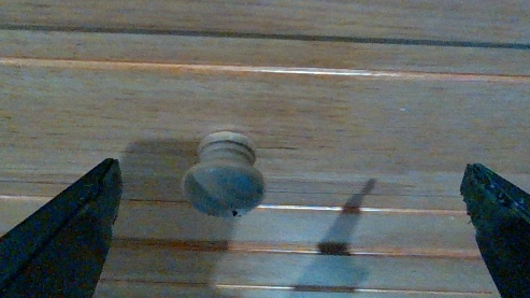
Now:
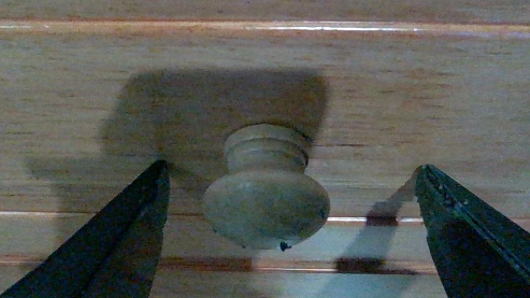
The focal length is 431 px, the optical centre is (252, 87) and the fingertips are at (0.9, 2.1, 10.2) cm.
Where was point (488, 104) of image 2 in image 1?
[374, 122]
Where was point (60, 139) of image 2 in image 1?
[83, 139]
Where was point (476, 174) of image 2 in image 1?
[375, 170]
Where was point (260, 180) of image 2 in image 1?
[219, 166]
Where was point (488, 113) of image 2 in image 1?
[375, 128]
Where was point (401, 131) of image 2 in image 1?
[319, 139]
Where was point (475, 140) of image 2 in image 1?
[371, 146]
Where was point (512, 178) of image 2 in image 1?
[403, 175]
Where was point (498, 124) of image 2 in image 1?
[383, 136]
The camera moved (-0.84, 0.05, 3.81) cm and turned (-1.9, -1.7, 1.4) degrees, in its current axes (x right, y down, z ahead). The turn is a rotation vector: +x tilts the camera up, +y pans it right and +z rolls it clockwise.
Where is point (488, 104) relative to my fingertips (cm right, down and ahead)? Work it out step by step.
In image 1: (374, 122)
Lens distortion: small
Without the rotation = (374, 122) rotated by (1.9, 1.7, -1.4) degrees = (388, 105)
Parallax in x = 388 − 488 = -100 px
Pixels from centre = 388 − 252 = 136 px
Depth = (focal length × move right − pixels from centre × move ahead) ÷ parallax = (431 × (-0.84) − 136 × 3.81) ÷ (-100) = (-362.04 − 518.16) ÷ (-100) = -880.2 ÷ (-100) = 8.8 cm
Right of the camera = (x − centre x) × depth ÷ focal length = (488 − 252) × 8.8 ÷ 431 = 4.8 cm
Down from the camera = (y − centre y) × depth ÷ focal length = (104 − 87) × 8.8 ÷ 431 = 0.3 cm
From the fingertips = (right, down, depth) − fingertips = (4.8, 0.3, 8.8) − (0.9, 2.1, 10.2) = (3.9, -1.8, -1.4) cm
If I closed now, would that point be between the fingertips? no
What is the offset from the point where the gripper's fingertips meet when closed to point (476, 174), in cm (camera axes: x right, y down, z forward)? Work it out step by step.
In image 1: (375, 170)
Lens distortion: small
Without the rotation = (375, 170) rotated by (1.9, 1.7, -1.4) degrees = (390, 153)
Parallax in x = 390 − 476 = -86 px
Pixels from centre = 390 − 252 = 138 px
Depth = (focal length × move right − pixels from centre × move ahead) ÷ parallax = (431 × (-0.84) − 138 × 3.81) ÷ (-86) = (-362.04 − 525.78) ÷ (-86) = -887.82 ÷ (-86) = 10.3 cm
Right of the camera = (x − centre x) × depth ÷ focal length = (476 − 252) × 10.3 ÷ 431 = 5.4 cm
Down from the camera = (y − centre y) × depth ÷ focal length = (174 − 87) × 10.3 ÷ 431 = 2.1 cm
From the fingertips = (right, down, depth) − fingertips = (5.4, 2.1, 10.3) − (0.9, 2.1, 10.2) = (4.5, 0.0, 0.1) cm
If I closed now, would that point be between the fingertips? maybe
